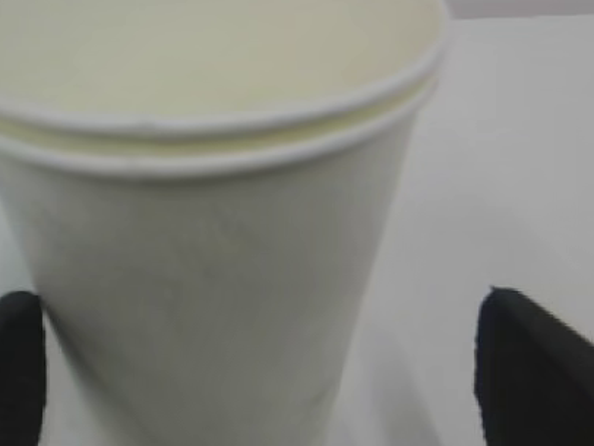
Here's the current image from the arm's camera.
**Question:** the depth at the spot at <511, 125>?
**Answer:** 240 mm

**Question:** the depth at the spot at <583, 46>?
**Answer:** 292 mm

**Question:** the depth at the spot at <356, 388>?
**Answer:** 153 mm

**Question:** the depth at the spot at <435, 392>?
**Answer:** 153 mm

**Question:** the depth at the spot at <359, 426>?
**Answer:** 146 mm

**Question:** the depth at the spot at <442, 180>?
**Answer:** 214 mm

